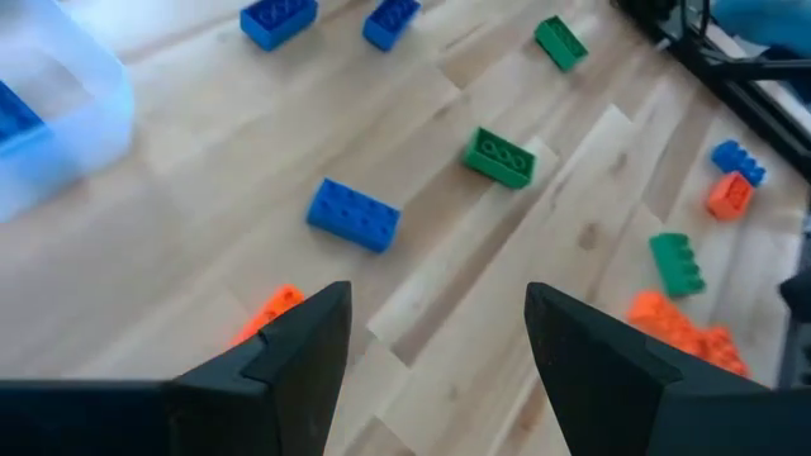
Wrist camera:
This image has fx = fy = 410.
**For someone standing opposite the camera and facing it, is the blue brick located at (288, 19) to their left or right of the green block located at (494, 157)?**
right

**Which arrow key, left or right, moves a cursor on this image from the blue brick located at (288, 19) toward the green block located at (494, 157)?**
right

